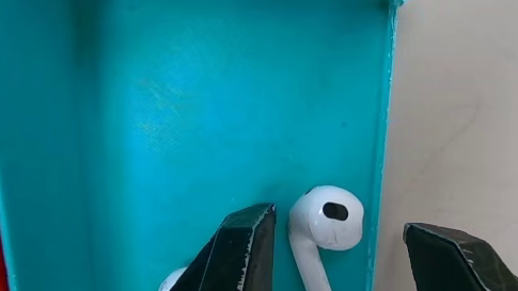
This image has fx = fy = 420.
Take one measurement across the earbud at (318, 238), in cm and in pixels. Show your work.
True size ≈ 2.5 cm
Edge pixels: (300, 274), (344, 188)
Size in the image = √((344 - 300)² + (274 - 188)²) = 97 px
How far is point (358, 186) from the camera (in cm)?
10.5
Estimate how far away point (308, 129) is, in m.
0.101
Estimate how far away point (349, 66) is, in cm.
9.9
